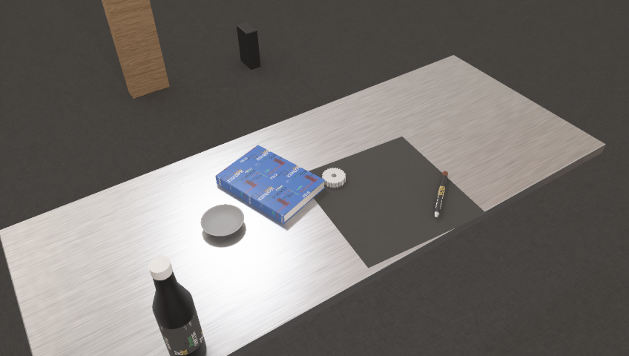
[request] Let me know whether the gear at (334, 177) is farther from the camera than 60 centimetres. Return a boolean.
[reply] true
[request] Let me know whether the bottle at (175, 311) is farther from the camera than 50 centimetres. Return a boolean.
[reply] true
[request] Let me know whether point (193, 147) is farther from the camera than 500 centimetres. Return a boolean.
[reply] false
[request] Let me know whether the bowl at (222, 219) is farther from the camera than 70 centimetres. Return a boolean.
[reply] true
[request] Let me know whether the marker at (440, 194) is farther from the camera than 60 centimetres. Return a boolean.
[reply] true
